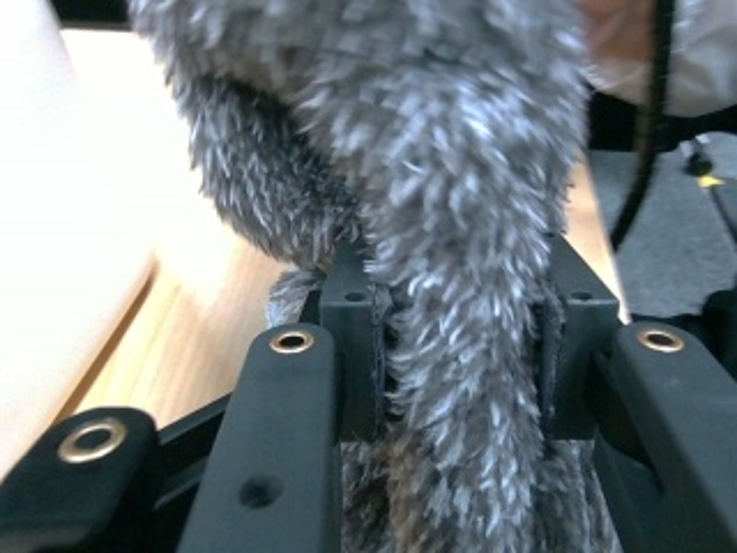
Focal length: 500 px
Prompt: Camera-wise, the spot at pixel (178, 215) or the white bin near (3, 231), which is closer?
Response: The white bin near (3, 231) is closer to the camera.

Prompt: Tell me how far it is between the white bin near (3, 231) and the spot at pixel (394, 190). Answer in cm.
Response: It's about 14.4 centimetres.

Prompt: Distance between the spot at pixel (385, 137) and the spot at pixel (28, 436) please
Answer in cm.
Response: I'd say 17.9 centimetres.

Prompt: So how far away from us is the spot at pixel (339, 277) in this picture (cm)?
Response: Depth: 8.8 centimetres.

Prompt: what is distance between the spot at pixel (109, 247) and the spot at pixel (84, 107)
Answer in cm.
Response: It's about 5.5 centimetres.

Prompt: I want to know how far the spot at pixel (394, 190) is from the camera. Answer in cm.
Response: Somewhere near 8.3 centimetres.

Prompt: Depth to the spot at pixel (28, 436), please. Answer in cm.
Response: 18.7 centimetres or so.

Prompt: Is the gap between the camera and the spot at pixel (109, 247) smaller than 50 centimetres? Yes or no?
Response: Yes.

